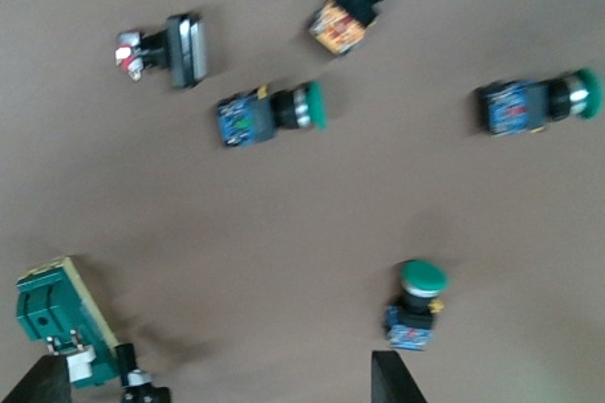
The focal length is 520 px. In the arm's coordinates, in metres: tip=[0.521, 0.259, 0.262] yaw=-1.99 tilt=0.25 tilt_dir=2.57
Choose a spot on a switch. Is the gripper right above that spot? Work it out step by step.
Switch: pixel (61, 318)
Going straight down, the gripper lands at: (249, 142)
Gap right in the image: about -0.157 m
Gap up in the image: about -0.148 m
Image right, in the arm's axes = (cos(yaw), sin(yaw)) = (cos(-1.99), sin(-1.99)) = (-0.407, -0.913)
Image up, in the arm's axes = (-sin(yaw), cos(yaw)) = (0.913, -0.407)
Move = gap right * image right + gap up * image up = -0.157 * (-0.407, -0.913) + (-0.148) * (0.913, -0.407) = (-0.071, 0.204) m
Target = tip + move = (0.521, 0.259) + (-0.071, 0.204) = (0.450, 0.463) m
Length of the move = sqrt((-0.071)^2 + 0.204^2) = 0.216 m
Lined up (within 0.02 m)? 0.216 >= 0.02, so no
